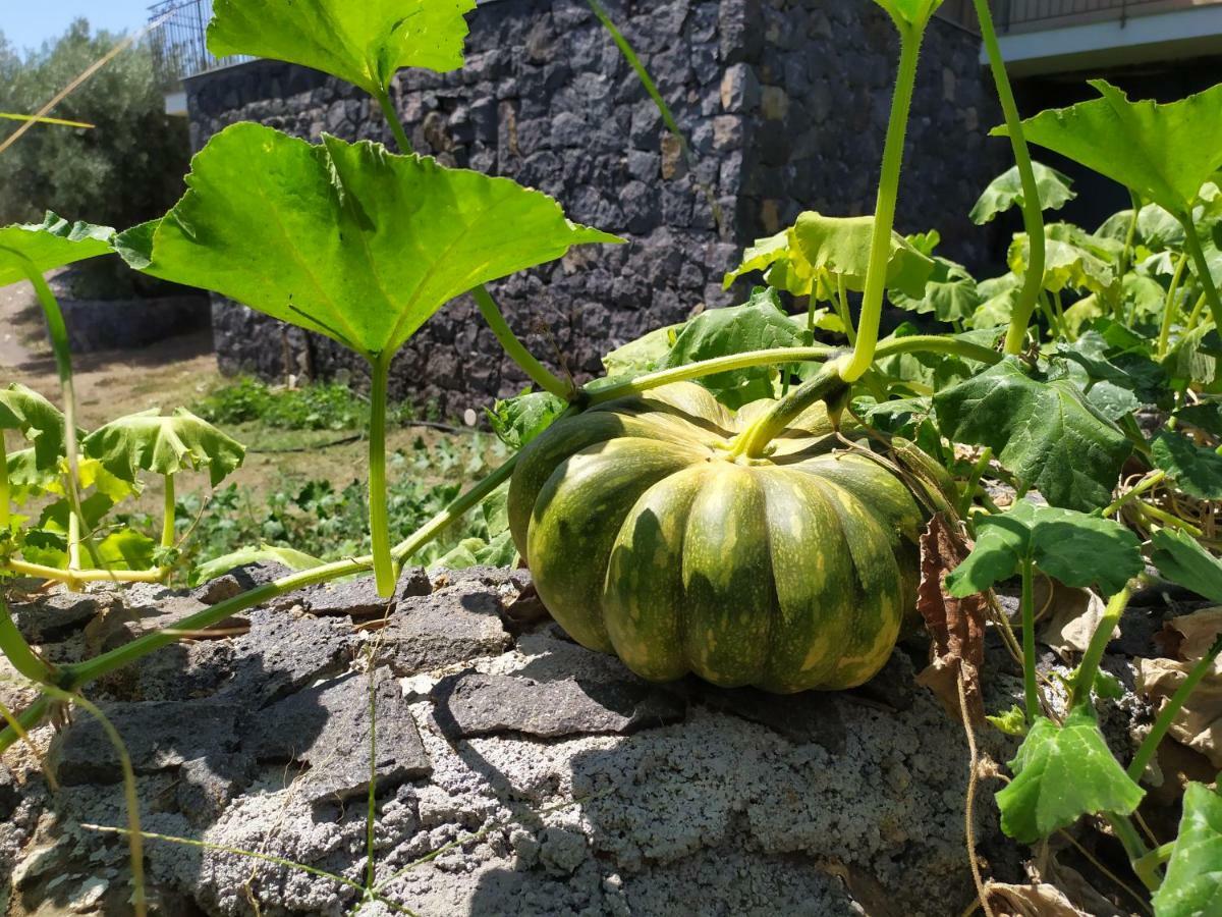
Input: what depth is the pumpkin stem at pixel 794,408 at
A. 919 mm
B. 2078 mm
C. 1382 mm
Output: A
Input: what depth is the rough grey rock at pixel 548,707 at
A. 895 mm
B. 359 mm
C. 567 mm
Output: A
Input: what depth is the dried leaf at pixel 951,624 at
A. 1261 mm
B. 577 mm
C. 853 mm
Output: C
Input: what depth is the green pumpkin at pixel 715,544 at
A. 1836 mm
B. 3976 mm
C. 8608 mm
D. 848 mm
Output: D
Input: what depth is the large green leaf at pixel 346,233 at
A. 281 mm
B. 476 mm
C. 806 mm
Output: C
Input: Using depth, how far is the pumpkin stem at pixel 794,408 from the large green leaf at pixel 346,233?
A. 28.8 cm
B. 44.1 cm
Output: A
